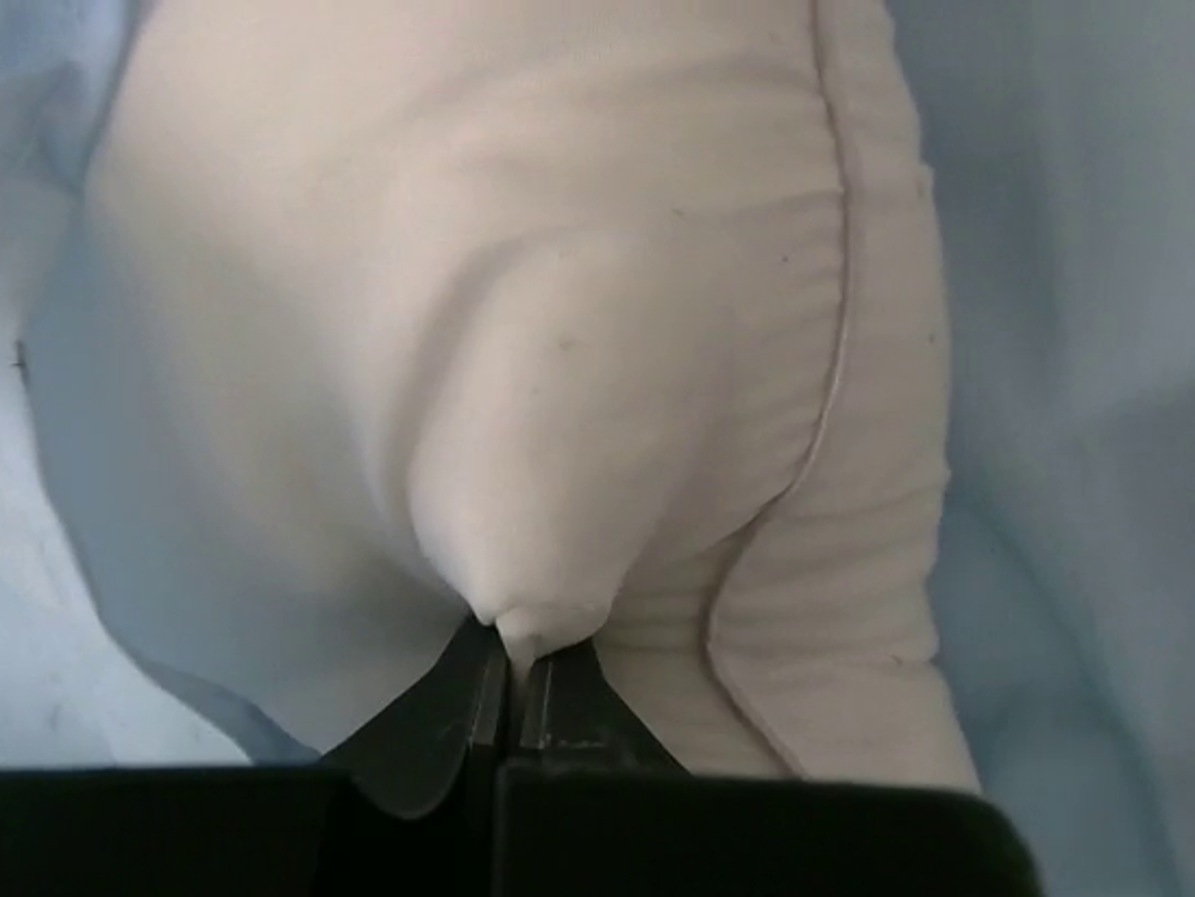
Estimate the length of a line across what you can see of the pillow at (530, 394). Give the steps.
Real size ≈ 14.6 cm
Edge pixels: (159, 394), (945, 394)
Size in the image = 945 - 159 = 786 px
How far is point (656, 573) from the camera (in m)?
0.134
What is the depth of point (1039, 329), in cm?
17.6
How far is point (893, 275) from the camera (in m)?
0.135
